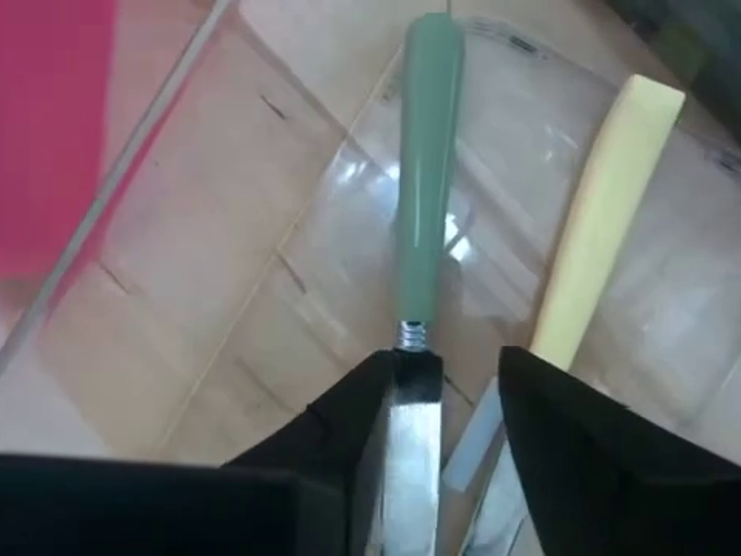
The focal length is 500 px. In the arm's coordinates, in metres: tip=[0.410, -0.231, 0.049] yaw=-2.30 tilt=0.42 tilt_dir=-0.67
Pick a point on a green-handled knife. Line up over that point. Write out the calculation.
Green-handled knife: pixel (423, 186)
Spot straight below the gripper: (438, 350)
Gap right in the image ≈ -0.005 m
Gap up in the image ≈ 0.052 m
Image right, in the arm's axes = (cos(yaw), sin(yaw)) = (cos(-2.30), sin(-2.30)) = (-0.666, -0.746)
Image up, in the arm's axes = (-sin(yaw), cos(yaw)) = (0.746, -0.666)
Move = gap right × image right + gap up × image up = -0.005 × (-0.666, -0.746) + 0.052 × (0.746, -0.666) = (0.042, -0.031) m
Goal = tip + move = (0.410, -0.231) + (0.042, -0.031) = (0.452, -0.262) m
Length of the move = √(0.042² + (-0.031)²) = 0.052 m
Lined up to begin with (within 0.02 m)? 0.052 ≥ 0.02, so no
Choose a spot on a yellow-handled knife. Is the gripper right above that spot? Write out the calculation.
Yellow-handled knife: pixel (609, 209)
Spot straight below the gripper: (438, 350)
Gap right in the image ≈ 0.053 m
Gap up in the image ≈ 0.044 m
Image right, in the arm's axes = (cos(yaw), sin(yaw)) = (cos(-2.30), sin(-2.30)) = (-0.666, -0.746)
Image up, in the arm's axes = (-sin(yaw), cos(yaw)) = (0.746, -0.666)
Move = gap right × image right + gap up × image up = 0.053 × (-0.666, -0.746) + 0.044 × (0.746, -0.666) = (-0.002, -0.069) m
Goal = tip + move = (0.410, -0.231) + (-0.002, -0.069) = (0.408, -0.300) m
Length of the move = √((-0.002)² + (-0.069)²) = 0.069 m
Lined up (within 0.02 m)? 0.069 ≥ 0.02, so no
